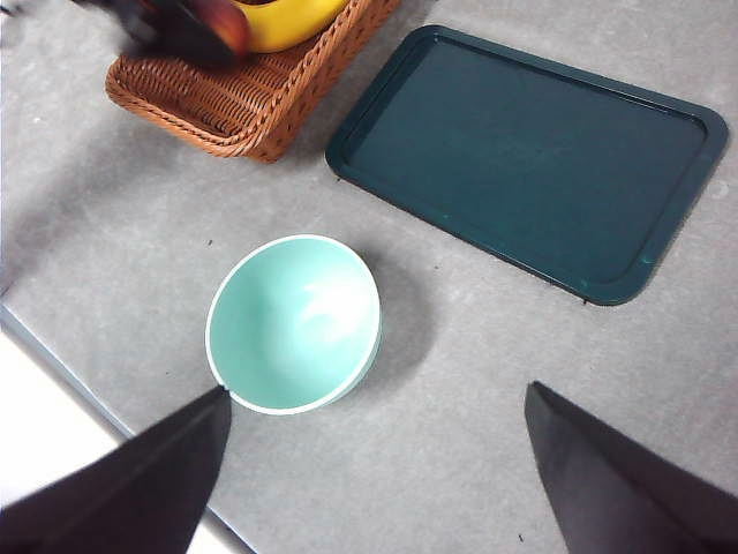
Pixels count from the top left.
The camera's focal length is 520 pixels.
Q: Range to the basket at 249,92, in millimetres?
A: 488
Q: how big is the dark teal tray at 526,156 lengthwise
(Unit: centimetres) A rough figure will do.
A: 27
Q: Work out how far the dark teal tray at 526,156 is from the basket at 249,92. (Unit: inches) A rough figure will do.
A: 10
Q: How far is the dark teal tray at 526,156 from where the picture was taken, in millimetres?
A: 391
